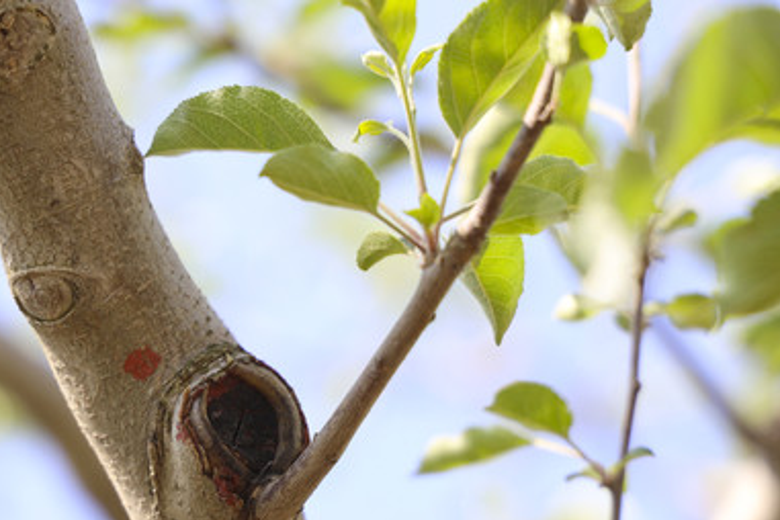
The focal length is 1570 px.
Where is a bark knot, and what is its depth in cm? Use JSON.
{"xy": [242, 428], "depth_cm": 45.7}
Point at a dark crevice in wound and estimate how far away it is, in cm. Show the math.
Position in the image: (244, 422)
Endpoints: (222, 379), (267, 465)
Size in the image = √((267 - 222)² + (465 - 379)²) = 97 px
Physical size ≈ 2.8 cm
Distance from the camera = focal length × physical size / size in the image = 1570 × 2.8 / 97 = 45.3 cm
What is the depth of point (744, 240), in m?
0.330
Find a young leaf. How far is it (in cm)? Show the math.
Position in the image: (236, 123)
Endpoints: (156, 130), (316, 123)
Size in the image = √((316 - 156)² + (130 - 123)²) = 160 px
Physical size ≈ 4.2 cm
Distance from the camera = focal length × physical size / size in the image = 1570 × 4.2 / 160 = 41.2 cm
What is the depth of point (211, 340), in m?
0.454
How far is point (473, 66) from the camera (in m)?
0.403
